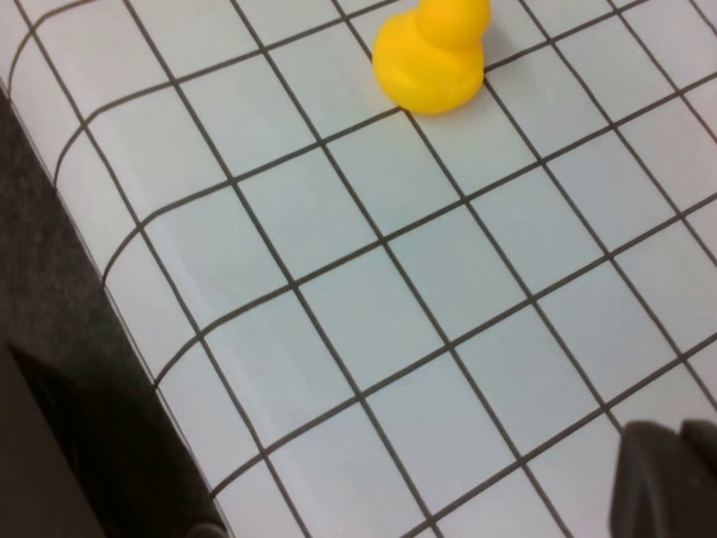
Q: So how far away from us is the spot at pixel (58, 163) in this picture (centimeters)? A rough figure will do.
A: Around 31 cm
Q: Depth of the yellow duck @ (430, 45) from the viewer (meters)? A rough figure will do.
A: Around 0.31 m
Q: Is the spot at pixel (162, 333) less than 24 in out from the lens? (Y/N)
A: Y
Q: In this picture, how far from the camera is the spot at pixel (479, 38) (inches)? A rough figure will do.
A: Around 12 in
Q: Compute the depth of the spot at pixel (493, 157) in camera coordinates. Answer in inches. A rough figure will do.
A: Around 12 in
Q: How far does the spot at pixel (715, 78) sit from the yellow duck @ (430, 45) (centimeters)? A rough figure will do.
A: Around 14 cm
